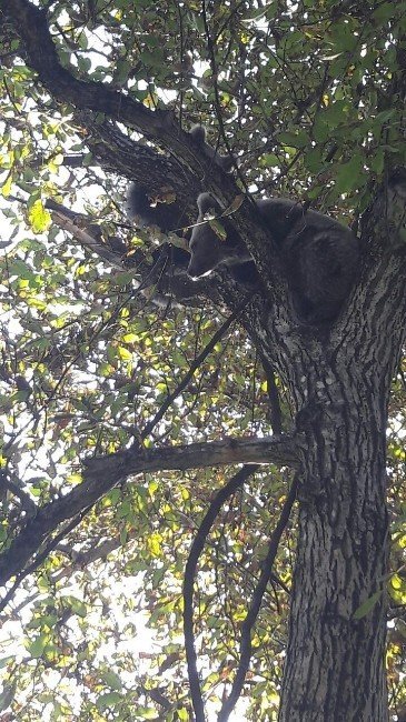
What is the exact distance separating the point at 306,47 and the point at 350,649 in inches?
119

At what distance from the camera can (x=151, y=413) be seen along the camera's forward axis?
16.1ft

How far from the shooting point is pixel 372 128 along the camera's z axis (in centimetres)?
230

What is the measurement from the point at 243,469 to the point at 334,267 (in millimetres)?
1493

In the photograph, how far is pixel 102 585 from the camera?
19.2 ft

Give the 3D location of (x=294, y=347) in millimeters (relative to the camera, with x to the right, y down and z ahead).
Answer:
(460, -70, 3541)

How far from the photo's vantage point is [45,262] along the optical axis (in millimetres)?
4250

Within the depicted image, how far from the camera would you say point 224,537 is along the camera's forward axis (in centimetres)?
482

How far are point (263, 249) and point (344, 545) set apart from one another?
1.59m

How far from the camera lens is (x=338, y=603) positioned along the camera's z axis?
274cm

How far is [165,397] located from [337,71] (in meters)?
2.47

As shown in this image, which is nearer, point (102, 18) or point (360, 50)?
point (360, 50)

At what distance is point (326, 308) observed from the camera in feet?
12.8

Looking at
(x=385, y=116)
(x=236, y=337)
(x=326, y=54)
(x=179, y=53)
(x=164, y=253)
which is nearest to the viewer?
(x=385, y=116)

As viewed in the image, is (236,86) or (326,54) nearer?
(326,54)

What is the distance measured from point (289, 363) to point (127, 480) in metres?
1.21

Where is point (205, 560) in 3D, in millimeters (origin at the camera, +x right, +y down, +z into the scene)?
(16, 1417, 4984)

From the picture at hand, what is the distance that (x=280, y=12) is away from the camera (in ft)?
13.1

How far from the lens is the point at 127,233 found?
4988 millimetres

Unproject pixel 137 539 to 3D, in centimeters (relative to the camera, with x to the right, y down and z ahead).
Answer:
(-47, 129, 507)

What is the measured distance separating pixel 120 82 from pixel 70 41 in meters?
1.03

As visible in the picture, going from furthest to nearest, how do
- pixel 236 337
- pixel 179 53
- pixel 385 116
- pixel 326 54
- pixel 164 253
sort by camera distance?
pixel 236 337 > pixel 164 253 > pixel 179 53 > pixel 326 54 > pixel 385 116

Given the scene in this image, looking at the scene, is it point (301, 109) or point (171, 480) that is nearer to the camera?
point (301, 109)
